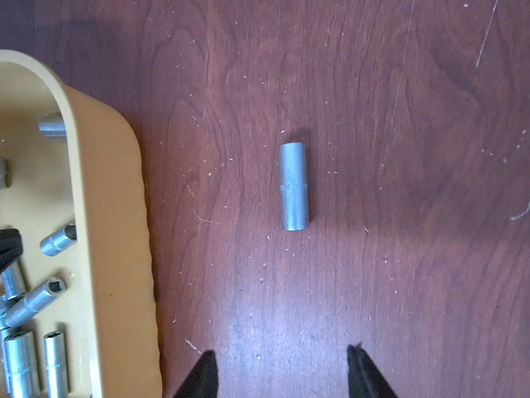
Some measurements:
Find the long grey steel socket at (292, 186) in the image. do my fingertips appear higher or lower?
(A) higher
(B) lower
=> B
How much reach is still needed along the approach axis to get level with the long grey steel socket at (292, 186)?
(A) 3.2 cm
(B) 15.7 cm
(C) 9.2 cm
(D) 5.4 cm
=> C
